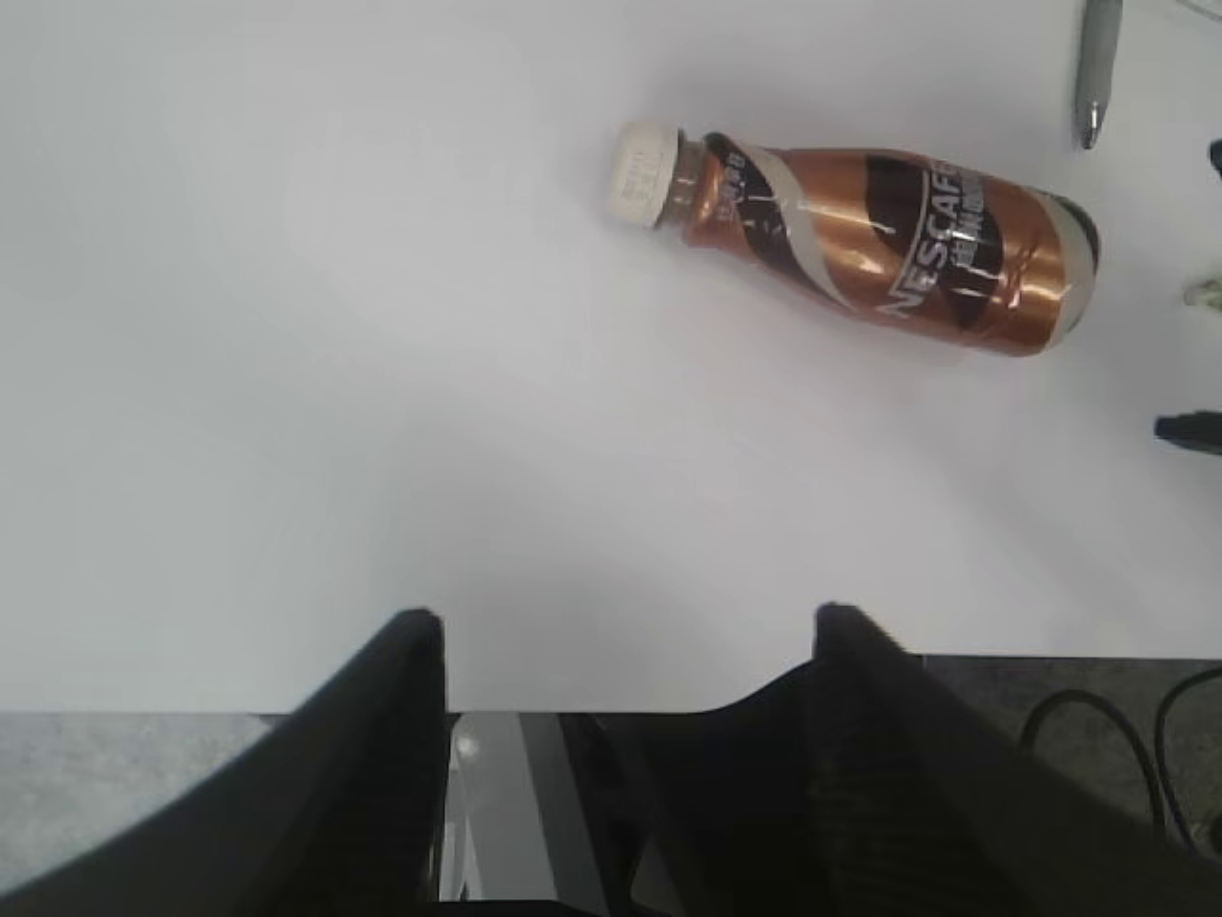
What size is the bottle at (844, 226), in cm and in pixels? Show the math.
Real size: about 16.2 cm
Edges: (615, 171), (1092, 286)
Size in pixels = sqrt((1092 - 615)^2 + (286 - 171)^2) = 491 px
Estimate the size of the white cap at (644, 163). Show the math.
Real size: about 3.2 cm
Edges: (633, 222), (653, 123)
Size in pixels = sqrt((653 - 633)^2 + (222 - 123)^2) = 101 px
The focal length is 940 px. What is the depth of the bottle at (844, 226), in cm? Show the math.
Distance from the camera = focal length * real size / size in pixels = 940 * 16.2 / 491 = 31.0 cm
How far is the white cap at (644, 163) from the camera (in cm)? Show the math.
Distance from the camera = focal length * real size / size in pixels = 940 * 3.2 / 101 = 29.8 cm
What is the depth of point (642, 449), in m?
0.35
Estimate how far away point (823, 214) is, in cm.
30.0
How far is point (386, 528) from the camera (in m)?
0.33
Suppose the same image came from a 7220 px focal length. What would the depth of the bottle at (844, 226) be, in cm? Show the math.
Distance from the camera = focal length * real size / size in pixels = 7220 * 16.2 / 491 = 238.2 cm
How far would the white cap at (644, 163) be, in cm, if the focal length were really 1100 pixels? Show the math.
Distance from the camera = focal length * real size / size in pixels = 1100 * 3.2 / 101 = 34.9 cm
